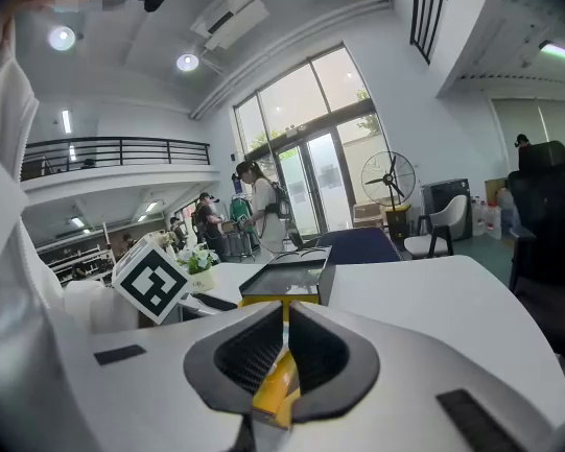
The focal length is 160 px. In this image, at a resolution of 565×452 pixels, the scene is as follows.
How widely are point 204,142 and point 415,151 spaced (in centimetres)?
562.9

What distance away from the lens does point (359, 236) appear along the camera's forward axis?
0.64 meters

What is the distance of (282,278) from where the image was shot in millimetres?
401

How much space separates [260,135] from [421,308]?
15.166 ft

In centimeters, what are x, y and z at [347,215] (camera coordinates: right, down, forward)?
(140.6, -22.7, 327.0)

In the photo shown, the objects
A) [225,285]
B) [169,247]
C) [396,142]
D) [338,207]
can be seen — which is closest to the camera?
[225,285]

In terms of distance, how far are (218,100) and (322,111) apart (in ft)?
10.25

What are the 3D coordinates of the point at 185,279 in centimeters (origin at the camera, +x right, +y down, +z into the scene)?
(-10.7, 5.8, 15.4)

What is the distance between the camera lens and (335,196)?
10.866ft

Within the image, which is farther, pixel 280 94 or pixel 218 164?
pixel 218 164

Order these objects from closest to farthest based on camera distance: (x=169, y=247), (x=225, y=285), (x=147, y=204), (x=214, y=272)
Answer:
(x=225, y=285) → (x=214, y=272) → (x=169, y=247) → (x=147, y=204)

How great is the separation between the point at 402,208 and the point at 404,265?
8.538 feet

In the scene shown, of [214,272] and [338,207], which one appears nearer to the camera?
[214,272]

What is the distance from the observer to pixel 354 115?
2.64 m

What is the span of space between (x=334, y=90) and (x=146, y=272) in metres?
4.14

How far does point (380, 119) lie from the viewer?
2.31 meters

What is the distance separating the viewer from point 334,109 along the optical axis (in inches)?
111.00

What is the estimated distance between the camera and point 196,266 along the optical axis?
55.7 cm

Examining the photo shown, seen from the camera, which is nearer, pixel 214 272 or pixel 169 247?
pixel 214 272

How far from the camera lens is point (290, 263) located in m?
0.45

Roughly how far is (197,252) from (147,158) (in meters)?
4.39

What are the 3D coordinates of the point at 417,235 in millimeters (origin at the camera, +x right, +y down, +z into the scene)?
(1361, 99, 1300)

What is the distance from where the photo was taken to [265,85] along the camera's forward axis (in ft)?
11.32
